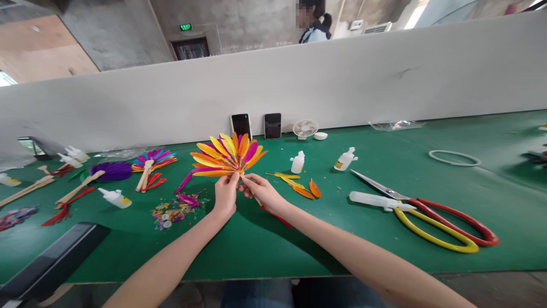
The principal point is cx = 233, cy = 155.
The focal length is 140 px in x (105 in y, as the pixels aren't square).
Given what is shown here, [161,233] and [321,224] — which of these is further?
[161,233]

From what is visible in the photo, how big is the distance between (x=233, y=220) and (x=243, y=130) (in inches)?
29.11

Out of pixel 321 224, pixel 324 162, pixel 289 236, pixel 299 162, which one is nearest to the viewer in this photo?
pixel 321 224

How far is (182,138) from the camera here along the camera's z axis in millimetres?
694

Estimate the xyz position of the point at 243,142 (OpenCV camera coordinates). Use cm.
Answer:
(2.5, -4.1, 33.4)

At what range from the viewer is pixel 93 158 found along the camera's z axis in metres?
0.702

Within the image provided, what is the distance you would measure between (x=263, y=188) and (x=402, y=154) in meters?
0.600

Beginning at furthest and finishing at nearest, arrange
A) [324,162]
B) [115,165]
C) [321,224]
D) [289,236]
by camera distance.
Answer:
[115,165] > [324,162] > [289,236] > [321,224]

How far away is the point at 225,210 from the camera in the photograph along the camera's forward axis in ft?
0.882

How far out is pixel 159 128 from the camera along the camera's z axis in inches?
25.30

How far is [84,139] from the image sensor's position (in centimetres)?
66.6

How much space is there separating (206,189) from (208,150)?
0.569ft

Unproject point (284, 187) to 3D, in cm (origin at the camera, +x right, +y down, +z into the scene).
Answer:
(14.1, 11.6, 38.2)

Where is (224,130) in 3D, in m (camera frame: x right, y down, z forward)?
(-0.043, -0.157, 0.654)

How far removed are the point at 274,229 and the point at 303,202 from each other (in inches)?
4.37

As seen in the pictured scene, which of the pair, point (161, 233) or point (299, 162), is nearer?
point (161, 233)

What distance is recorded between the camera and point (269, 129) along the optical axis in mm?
902

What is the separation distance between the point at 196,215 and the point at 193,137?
0.478 m

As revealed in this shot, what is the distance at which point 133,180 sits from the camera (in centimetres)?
51.5

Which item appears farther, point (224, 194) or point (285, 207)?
point (224, 194)

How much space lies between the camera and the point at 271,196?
0.270 meters

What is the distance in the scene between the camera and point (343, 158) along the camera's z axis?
38.9 centimetres

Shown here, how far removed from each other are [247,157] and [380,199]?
0.307 m
